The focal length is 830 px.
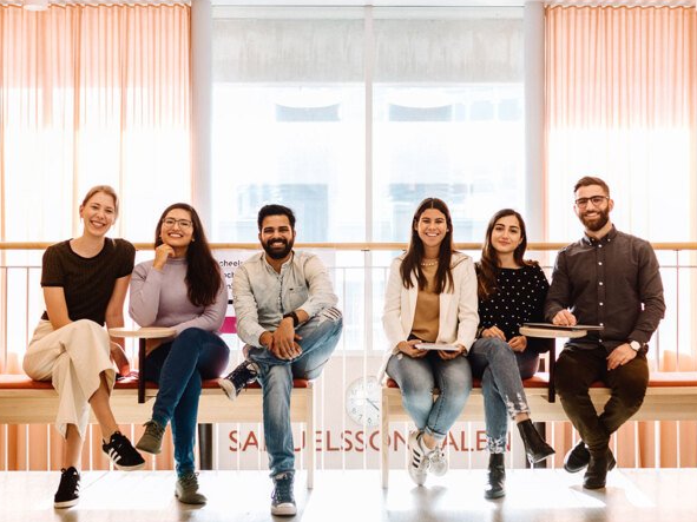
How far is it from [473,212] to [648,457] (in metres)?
2.24

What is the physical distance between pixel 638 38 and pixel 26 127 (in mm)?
4632

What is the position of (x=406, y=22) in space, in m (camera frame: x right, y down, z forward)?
(0.45, -1.84, 6.49)

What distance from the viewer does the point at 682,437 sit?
6.06m

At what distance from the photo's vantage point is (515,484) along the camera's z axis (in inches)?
146

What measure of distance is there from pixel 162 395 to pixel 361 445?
319cm

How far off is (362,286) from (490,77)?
1.91m

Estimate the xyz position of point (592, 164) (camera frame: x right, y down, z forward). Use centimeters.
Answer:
(184, -73, 625)

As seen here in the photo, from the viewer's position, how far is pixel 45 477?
3.94 metres

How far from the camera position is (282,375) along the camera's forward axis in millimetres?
3463

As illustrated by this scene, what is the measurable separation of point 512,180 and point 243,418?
3.47m

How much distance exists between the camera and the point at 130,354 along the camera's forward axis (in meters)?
5.70

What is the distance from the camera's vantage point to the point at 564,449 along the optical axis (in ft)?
20.0

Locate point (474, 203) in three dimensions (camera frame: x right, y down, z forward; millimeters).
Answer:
(983, -450, 6478)

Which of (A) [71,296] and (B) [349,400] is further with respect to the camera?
(B) [349,400]

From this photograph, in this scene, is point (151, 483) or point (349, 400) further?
point (349, 400)

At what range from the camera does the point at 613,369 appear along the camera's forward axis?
365 centimetres

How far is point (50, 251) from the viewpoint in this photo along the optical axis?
11.9 feet

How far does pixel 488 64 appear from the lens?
21.3 feet

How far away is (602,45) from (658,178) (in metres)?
1.09
